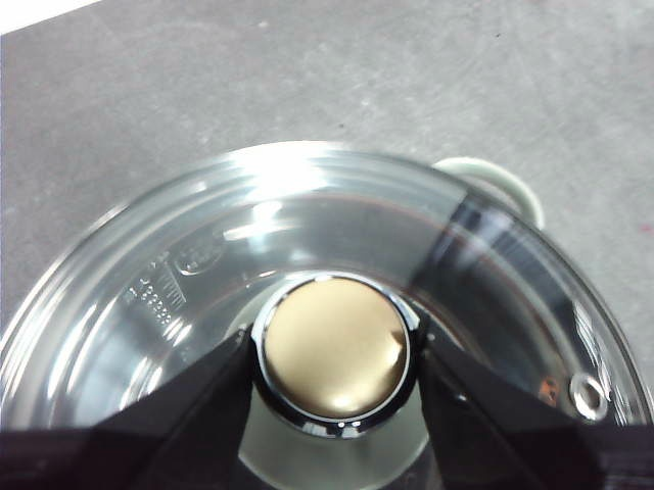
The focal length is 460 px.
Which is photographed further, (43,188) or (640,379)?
(43,188)

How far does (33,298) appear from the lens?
0.622 feet

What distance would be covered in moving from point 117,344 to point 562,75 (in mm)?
486

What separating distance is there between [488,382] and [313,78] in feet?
1.37

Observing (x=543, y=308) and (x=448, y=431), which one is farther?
(x=543, y=308)

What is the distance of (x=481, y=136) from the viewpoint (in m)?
0.43

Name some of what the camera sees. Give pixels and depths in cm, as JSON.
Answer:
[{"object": "knob", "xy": [335, 347], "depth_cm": 11.4}, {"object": "lid", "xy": [204, 245], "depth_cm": 21.4}, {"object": "pot handle", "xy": [501, 182], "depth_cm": 26.1}]

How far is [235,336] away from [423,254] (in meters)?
0.13

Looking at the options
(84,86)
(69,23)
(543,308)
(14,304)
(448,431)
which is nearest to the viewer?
(448,431)

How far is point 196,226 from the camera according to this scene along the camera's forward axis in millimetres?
212

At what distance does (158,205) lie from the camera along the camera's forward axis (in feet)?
0.69

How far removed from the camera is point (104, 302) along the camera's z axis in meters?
0.20

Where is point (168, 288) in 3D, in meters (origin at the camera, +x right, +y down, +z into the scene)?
(-0.075, 0.019, 0.210)

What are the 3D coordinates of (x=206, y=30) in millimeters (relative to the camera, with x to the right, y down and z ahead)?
(-133, -225, 486)

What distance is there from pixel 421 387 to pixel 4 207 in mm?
395

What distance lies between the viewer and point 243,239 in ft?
0.72

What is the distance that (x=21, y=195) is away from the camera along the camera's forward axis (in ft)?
1.26

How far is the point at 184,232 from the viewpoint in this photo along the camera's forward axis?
211mm
